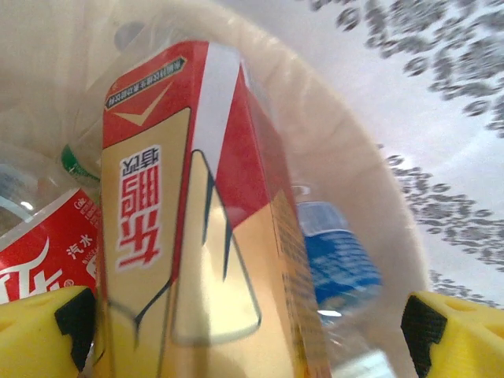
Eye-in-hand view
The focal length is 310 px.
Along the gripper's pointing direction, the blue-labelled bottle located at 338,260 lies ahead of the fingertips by 0.03m.
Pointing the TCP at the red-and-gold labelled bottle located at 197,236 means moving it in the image up.
